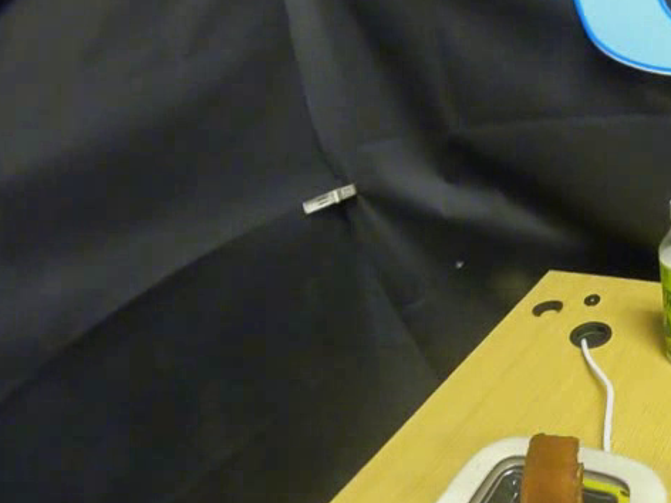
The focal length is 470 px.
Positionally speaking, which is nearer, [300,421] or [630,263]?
[630,263]

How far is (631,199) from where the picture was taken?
1.833 feet

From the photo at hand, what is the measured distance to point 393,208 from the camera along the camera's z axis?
84.6 centimetres

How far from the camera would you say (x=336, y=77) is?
2.614ft

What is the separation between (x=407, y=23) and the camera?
699 millimetres

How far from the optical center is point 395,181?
32.23 inches

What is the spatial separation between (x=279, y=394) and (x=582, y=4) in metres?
0.815

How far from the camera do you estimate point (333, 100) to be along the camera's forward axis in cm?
80.2

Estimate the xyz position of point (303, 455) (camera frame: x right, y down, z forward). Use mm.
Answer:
(-87, 408, 789)

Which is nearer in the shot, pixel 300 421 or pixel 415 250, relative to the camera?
pixel 300 421

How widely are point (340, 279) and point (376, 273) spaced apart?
82 mm

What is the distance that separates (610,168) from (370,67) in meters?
0.455

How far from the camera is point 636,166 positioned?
0.535 meters

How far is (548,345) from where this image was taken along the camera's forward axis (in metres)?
0.528

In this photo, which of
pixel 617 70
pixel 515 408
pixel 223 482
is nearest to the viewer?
pixel 515 408

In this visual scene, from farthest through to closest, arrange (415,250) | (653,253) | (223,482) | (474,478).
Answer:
(415,250), (223,482), (653,253), (474,478)

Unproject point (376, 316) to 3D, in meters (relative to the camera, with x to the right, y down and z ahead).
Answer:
(0.077, 0.141, 0.890)

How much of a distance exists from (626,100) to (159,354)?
0.765 metres

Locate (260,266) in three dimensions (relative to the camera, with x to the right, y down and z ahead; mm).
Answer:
(-124, 23, 765)

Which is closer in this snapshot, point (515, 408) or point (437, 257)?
point (515, 408)

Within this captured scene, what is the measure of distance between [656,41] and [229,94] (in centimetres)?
61.6

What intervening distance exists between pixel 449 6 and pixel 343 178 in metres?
0.381

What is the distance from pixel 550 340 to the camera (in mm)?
536
